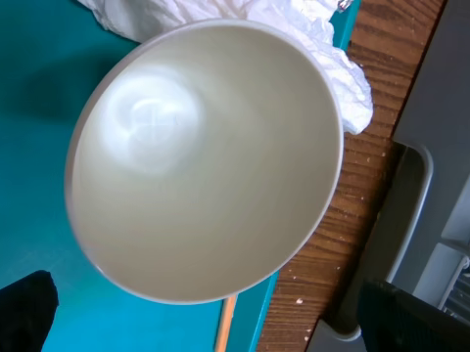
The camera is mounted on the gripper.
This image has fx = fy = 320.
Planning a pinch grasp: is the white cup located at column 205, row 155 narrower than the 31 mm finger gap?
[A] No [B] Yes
[A]
